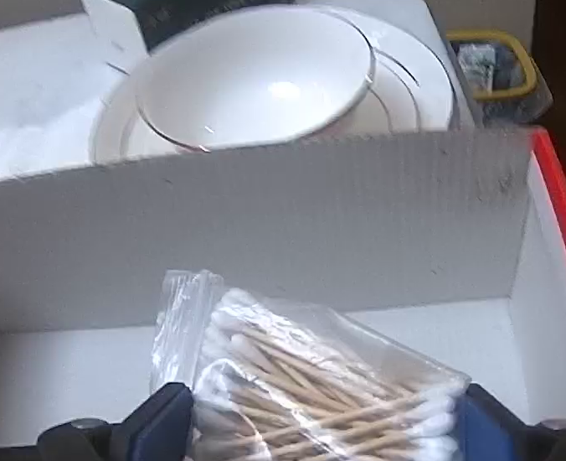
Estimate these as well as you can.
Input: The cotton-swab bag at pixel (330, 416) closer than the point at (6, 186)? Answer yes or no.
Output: Yes
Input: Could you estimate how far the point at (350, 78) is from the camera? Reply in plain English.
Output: About 29.3 cm.
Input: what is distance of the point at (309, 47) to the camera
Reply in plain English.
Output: Estimated at 31.9 cm.
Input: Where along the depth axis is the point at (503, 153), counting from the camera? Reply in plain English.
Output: 22.1 cm from the camera.
